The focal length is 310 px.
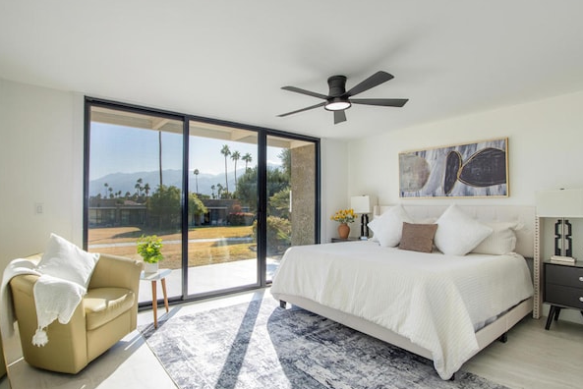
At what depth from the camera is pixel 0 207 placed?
292 centimetres

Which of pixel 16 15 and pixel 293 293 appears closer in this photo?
pixel 16 15

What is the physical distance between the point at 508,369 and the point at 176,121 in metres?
4.24

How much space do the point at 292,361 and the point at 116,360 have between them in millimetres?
1414

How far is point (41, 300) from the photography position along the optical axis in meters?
2.05

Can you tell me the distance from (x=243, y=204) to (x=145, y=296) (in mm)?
1724

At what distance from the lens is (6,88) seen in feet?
9.79

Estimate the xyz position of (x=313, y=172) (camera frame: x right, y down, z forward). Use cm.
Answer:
(38, -39, 551)

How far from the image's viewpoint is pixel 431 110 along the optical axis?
3.99 m

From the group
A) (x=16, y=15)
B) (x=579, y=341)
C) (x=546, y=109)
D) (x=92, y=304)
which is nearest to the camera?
(x=16, y=15)

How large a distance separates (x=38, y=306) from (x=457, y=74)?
3.77m

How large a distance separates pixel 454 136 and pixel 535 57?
186cm

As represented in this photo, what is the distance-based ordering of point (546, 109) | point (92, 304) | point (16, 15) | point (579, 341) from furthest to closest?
point (546, 109)
point (579, 341)
point (92, 304)
point (16, 15)

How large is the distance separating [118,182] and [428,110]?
3.89 metres

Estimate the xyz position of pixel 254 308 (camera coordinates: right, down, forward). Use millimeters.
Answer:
(-448, 1368, 3735)

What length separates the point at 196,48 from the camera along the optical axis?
241 cm

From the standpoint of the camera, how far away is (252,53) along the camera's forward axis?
2.48 metres

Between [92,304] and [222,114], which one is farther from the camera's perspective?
[222,114]

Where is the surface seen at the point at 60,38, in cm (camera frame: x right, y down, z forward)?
(-167, -113, 225)

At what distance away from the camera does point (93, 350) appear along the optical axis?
2354mm

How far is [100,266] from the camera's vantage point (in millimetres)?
2869

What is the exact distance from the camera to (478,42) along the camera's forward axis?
91.5 inches

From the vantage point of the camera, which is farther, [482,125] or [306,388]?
[482,125]
